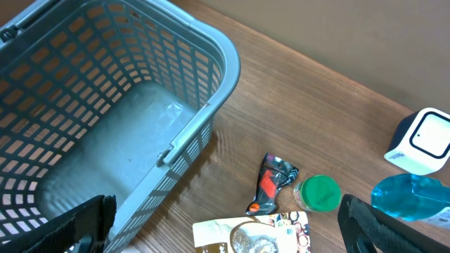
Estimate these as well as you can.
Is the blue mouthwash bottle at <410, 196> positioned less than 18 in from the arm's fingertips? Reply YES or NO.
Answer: YES
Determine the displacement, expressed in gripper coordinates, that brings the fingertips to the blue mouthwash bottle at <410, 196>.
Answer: 6.9 in right, 3.2 in down, 3.7 in forward
